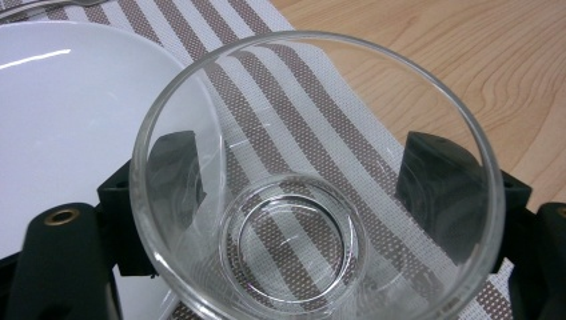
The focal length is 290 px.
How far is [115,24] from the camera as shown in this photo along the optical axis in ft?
0.638

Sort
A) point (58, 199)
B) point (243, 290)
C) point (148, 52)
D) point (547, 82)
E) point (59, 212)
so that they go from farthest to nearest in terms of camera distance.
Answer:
1. point (547, 82)
2. point (148, 52)
3. point (58, 199)
4. point (243, 290)
5. point (59, 212)

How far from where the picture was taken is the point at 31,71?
165 mm

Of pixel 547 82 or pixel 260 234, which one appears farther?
pixel 547 82

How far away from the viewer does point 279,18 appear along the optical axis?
0.666 feet

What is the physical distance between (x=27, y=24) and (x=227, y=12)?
117 mm

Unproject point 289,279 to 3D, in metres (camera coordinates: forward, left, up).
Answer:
(0.112, -0.003, -0.047)

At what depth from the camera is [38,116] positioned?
0.510ft

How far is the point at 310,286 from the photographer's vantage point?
11.1cm

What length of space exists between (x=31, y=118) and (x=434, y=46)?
0.820 ft

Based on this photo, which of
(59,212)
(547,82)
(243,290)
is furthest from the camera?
(547,82)

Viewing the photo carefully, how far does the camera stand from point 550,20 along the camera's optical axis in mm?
212

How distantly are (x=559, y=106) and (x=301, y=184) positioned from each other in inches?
6.79

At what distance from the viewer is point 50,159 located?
0.478 feet

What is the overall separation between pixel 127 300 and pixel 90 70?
0.432ft

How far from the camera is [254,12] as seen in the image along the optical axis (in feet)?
0.672

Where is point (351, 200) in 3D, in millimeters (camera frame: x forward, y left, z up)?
(128, -31, -18)

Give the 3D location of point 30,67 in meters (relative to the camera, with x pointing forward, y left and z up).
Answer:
(0.165, 0.145, 0.053)

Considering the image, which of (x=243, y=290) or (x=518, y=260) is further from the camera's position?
(x=243, y=290)

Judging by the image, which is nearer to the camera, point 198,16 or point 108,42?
point 108,42

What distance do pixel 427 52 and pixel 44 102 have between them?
0.236m

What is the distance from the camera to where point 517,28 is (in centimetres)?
20.7

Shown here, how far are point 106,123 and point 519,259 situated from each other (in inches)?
7.13
